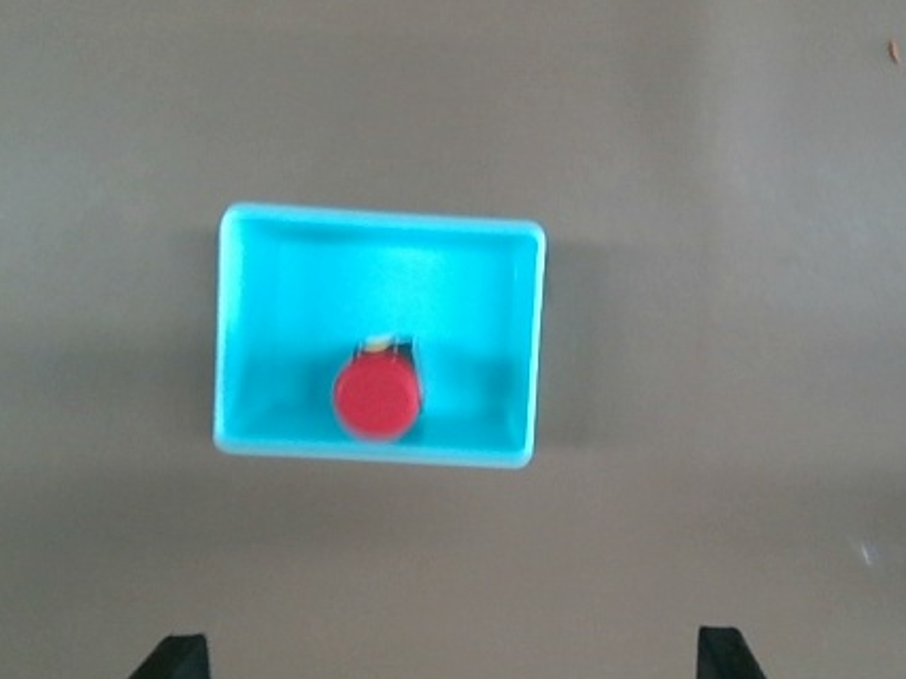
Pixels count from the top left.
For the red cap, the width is 3.7 cm.
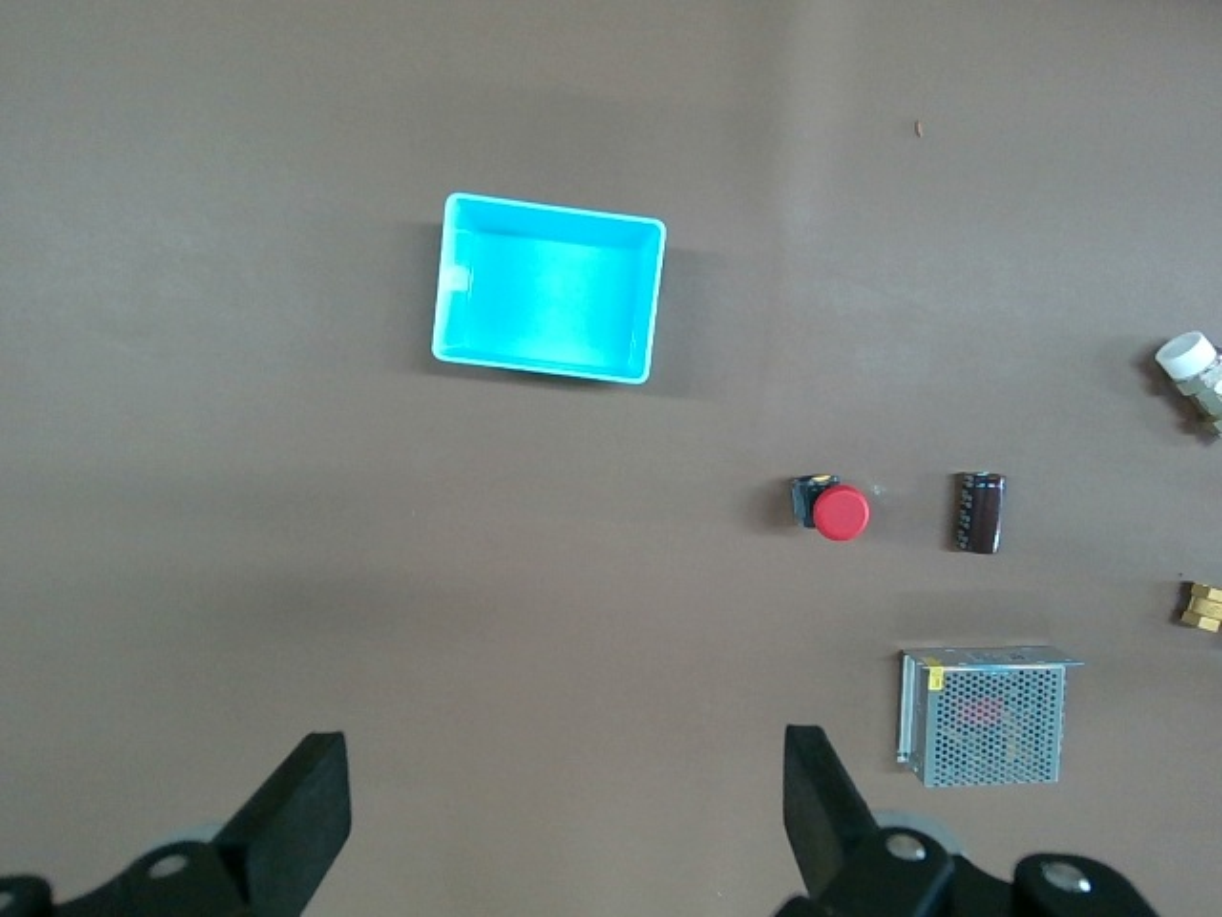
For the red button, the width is 3.8 cm.
